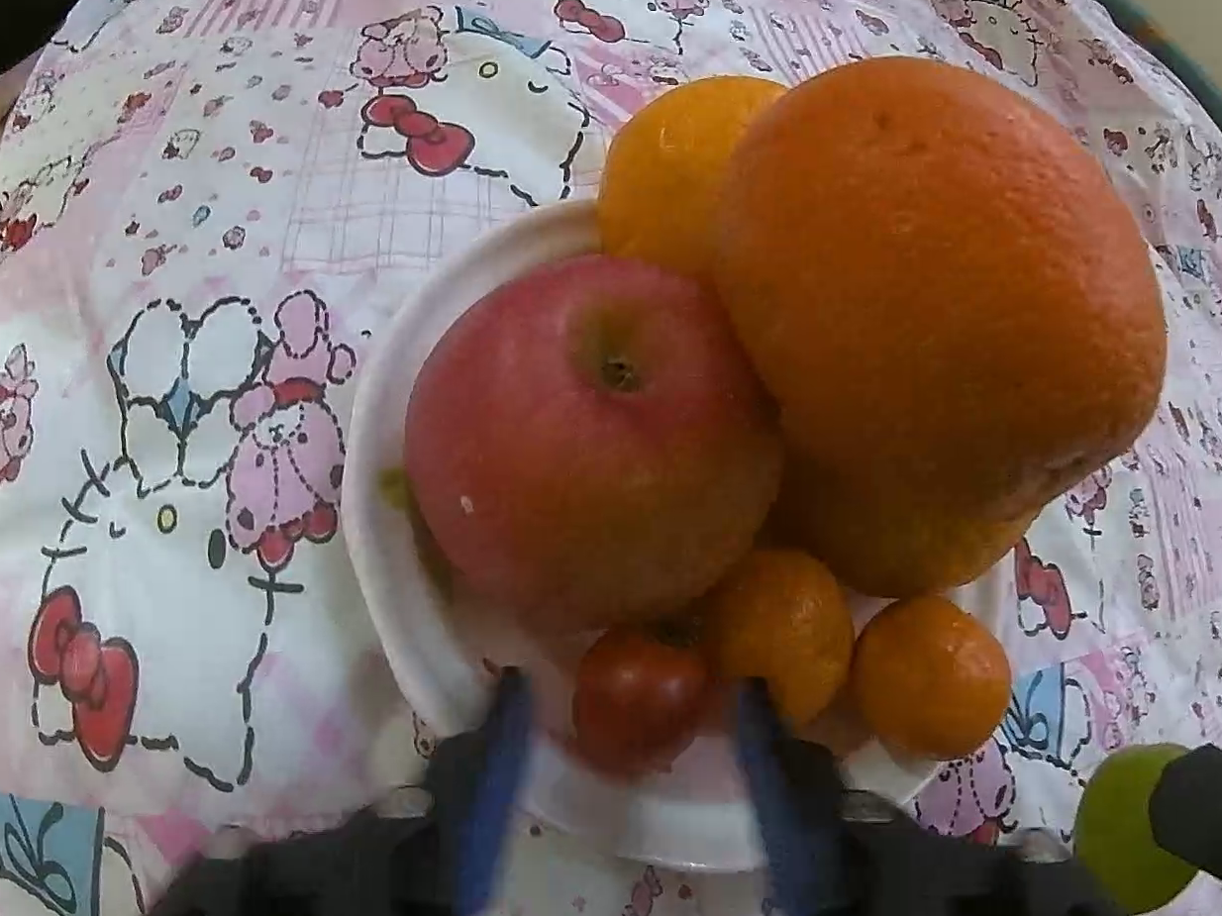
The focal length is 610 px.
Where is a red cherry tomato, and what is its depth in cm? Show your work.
Pixel: (640, 693)
Opposite edges: (575, 686), (697, 726)
Size in pixels = √((697 - 575)² + (726 - 686)²) = 128 px
True size ≈ 2.7 cm
Distance from the camera = focal length · true size / size in pixels = 610 · 2.7 / 128 = 12.9 cm
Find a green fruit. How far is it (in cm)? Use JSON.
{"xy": [1113, 841], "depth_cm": 7.3}
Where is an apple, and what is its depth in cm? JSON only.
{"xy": [590, 425], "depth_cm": 10.0}
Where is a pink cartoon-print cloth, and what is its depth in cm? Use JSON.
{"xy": [112, 640], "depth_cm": 10.9}
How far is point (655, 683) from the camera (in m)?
0.123
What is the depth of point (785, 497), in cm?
14.4
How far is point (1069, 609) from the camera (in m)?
0.212
